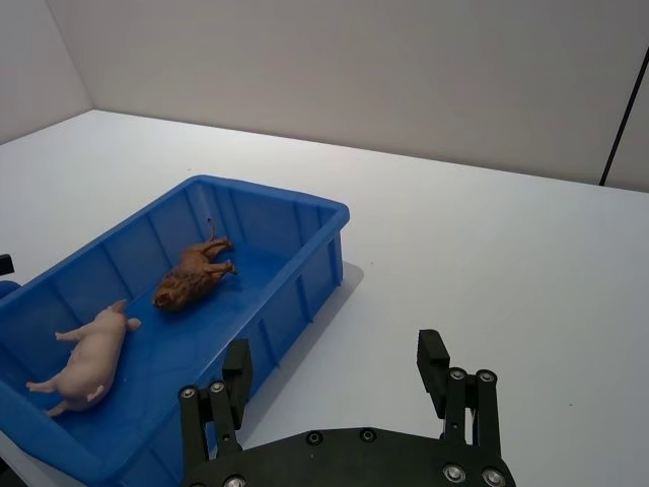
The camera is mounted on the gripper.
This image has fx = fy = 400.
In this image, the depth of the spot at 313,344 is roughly 0.31 metres.
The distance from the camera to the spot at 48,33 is 0.76 metres.
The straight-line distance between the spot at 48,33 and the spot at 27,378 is 0.76 metres.
